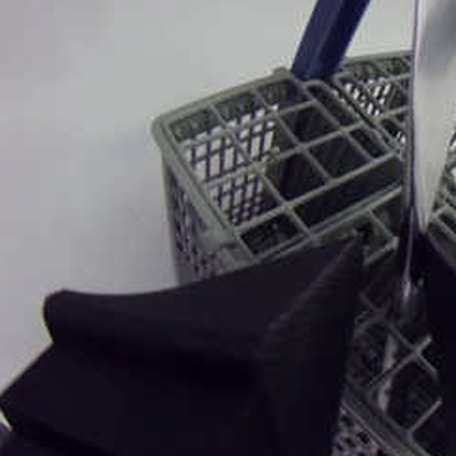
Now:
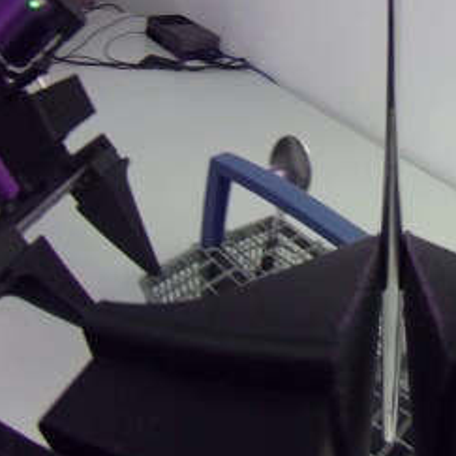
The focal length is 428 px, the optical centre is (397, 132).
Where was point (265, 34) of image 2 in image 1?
out of view
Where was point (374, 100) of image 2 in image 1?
out of view
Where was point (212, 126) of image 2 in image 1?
out of view
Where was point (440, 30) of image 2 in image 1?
out of view
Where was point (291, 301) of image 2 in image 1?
on the gripper
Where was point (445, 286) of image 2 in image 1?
on the gripper
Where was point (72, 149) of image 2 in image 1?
out of view
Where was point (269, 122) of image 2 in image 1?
out of view
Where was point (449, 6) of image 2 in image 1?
out of view
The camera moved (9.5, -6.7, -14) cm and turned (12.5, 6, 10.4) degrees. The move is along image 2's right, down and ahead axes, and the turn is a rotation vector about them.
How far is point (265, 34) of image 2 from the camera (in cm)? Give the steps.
Match in image 1: out of view, so can't triangulate
Depth ≈ 96.2 cm
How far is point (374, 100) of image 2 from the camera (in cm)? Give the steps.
Match in image 1: out of view, so can't triangulate
Depth ≈ 82.2 cm
